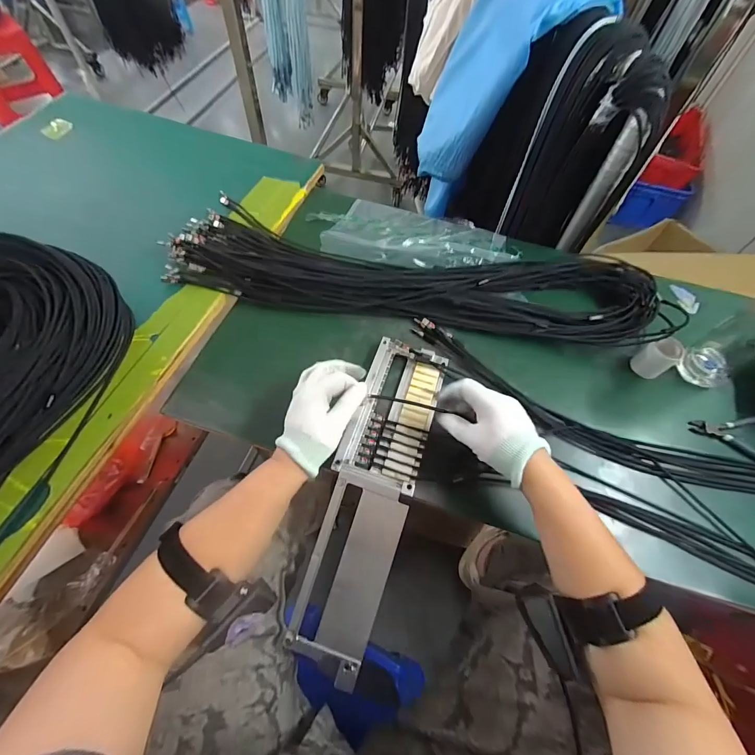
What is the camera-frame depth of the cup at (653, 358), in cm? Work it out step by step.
Edges: (633, 372), (680, 342)
Actual size parallel to the image plane ≈ 8.0 cm
Size in pixels = sqrt((680 - 633)^2 + (372 - 342)^2) = 56 px
Focal length ≈ 370 px
Distance = focal length * actual size / size in pixels = 370 * 8.0 / 56 = 52.9 cm
